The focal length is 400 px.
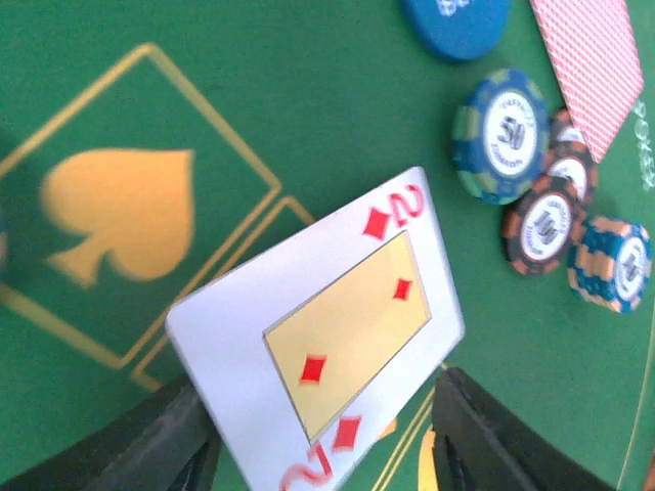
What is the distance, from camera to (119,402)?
8.7cm

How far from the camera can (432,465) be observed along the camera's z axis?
0.144m

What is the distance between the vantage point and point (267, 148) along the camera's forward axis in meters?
0.099

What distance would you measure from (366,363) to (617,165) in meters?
0.171

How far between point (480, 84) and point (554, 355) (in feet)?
0.423

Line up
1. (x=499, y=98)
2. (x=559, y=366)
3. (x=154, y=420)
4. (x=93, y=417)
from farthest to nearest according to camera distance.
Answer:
(x=559, y=366) → (x=499, y=98) → (x=93, y=417) → (x=154, y=420)

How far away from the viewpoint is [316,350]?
0.096 meters

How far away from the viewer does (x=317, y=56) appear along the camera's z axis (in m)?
0.104

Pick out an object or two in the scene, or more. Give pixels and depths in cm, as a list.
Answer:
- chips (501, 133): 12.4 cm
- mat (102, 82): 7.9 cm

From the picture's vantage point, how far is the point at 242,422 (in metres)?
0.085

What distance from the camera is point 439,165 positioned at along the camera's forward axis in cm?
13.0

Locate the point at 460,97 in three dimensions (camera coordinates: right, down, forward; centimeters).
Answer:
(4.4, -4.9, 13.2)

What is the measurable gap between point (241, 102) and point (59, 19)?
37 mm

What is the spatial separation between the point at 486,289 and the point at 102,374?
0.414ft

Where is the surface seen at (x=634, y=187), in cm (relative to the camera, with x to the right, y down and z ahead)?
(15.8, -2.9, 20.4)

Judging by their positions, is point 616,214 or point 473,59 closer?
point 473,59

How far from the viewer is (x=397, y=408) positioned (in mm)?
115

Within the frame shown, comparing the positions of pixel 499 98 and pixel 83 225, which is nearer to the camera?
pixel 83 225
